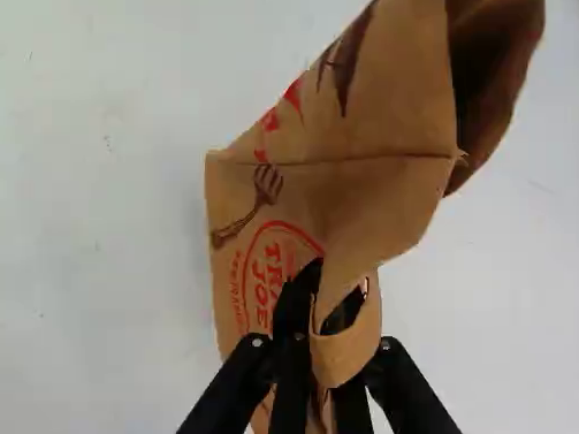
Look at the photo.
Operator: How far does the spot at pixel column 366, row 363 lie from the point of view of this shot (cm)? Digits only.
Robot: 11.5
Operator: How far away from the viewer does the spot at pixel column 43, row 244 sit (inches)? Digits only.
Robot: 19.5
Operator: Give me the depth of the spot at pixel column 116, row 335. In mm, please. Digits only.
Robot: 506
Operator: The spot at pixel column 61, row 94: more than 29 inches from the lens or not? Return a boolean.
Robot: false
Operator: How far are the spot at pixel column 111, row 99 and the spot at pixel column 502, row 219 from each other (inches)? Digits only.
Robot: 34.9
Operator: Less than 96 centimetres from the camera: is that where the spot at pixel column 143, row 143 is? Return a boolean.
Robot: true
